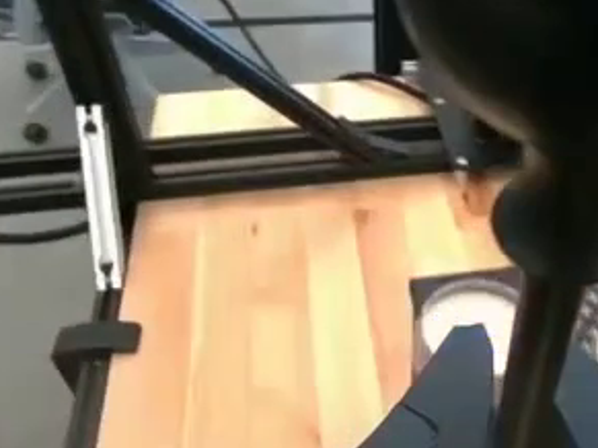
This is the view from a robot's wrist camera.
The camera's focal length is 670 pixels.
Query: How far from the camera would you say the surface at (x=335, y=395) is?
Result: About 487 millimeters.
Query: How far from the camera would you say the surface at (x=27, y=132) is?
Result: About 2325 millimeters.
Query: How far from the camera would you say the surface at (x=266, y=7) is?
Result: About 2950 millimeters.
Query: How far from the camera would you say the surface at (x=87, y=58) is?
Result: About 569 millimeters.
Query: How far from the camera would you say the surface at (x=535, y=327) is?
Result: About 69 millimeters.
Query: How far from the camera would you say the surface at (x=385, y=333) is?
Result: About 522 millimeters.
